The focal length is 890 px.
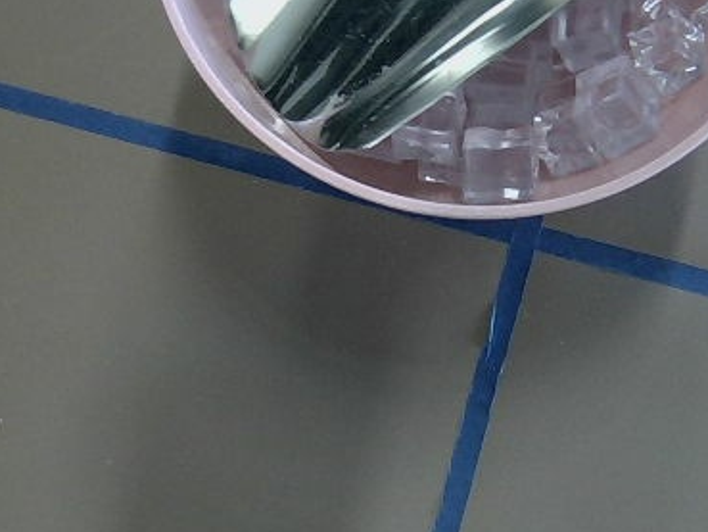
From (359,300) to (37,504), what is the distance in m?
0.149

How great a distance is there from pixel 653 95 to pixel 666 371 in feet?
0.355

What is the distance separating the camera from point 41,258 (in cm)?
36.0

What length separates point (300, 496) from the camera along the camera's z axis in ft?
1.122

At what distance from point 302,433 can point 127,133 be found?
0.139m

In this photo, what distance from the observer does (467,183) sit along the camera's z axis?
0.300 metres

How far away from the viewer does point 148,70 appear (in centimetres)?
36.5

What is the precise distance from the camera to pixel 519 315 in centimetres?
34.3

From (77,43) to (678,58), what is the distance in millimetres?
234

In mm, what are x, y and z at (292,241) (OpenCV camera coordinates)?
(-24, -10, 353)

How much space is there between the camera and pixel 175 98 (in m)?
0.363

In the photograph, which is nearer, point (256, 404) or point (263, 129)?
point (263, 129)

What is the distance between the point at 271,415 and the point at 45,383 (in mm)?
91

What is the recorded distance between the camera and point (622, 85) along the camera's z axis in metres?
0.296

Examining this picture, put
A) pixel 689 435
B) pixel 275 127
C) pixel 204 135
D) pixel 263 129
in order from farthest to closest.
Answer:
pixel 204 135 > pixel 689 435 > pixel 275 127 > pixel 263 129

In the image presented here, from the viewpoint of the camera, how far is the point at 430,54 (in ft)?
0.932

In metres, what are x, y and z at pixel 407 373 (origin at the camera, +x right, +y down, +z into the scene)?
(0.021, 0.042, 0.344)

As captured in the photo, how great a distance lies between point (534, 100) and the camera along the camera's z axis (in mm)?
300

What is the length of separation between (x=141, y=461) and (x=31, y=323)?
2.77 inches

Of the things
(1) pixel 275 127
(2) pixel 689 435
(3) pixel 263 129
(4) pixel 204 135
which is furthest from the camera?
(4) pixel 204 135

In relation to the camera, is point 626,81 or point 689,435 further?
point 689,435

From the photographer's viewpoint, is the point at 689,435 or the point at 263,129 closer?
the point at 263,129

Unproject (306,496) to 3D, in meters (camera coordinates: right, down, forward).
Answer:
(-0.018, 0.089, 0.342)
